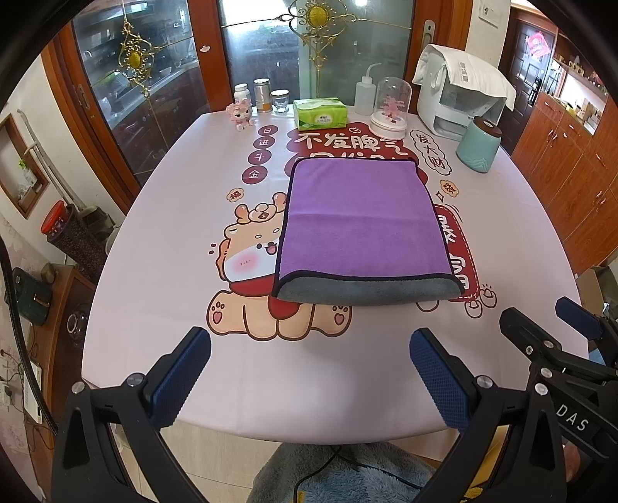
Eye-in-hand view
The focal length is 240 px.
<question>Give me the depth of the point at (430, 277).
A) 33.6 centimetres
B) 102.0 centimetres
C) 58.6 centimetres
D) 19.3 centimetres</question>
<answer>A)</answer>
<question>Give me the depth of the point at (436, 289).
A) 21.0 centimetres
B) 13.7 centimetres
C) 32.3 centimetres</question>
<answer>C)</answer>
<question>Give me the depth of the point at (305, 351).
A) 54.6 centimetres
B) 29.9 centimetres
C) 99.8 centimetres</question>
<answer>B)</answer>
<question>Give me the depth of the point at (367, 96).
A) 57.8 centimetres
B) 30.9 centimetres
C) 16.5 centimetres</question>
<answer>A)</answer>
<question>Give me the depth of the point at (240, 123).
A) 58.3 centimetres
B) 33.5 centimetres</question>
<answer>A)</answer>
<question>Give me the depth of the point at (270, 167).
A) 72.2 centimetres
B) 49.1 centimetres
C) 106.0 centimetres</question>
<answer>B)</answer>
